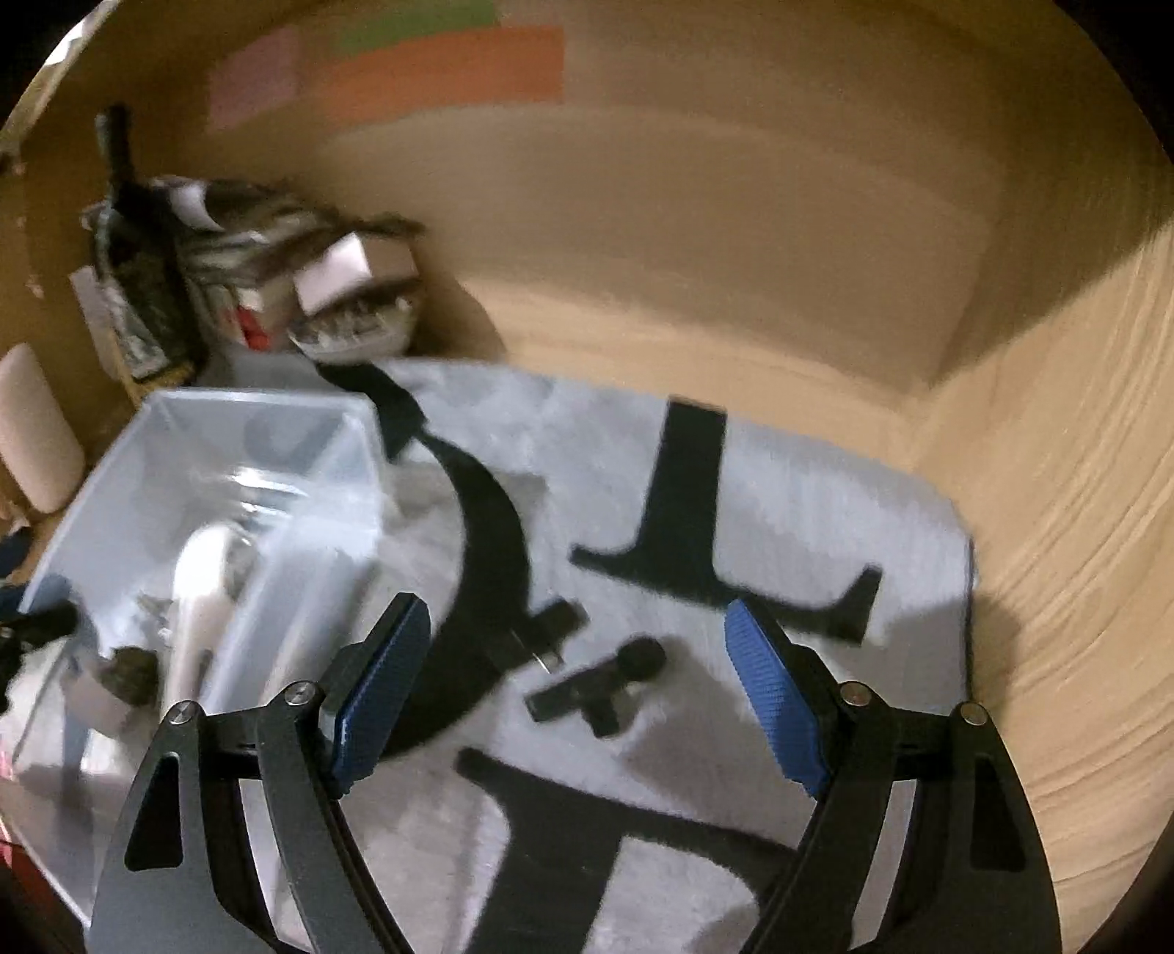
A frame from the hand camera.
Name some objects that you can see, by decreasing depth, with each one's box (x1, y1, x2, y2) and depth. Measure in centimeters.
- white box: [294, 233, 418, 316]; 26.3 cm
- gray cloth: [343, 361, 971, 954]; 24.3 cm
- black plastic part: [484, 598, 588, 674]; 19.3 cm
- black plastic part: [525, 636, 667, 738]; 17.7 cm

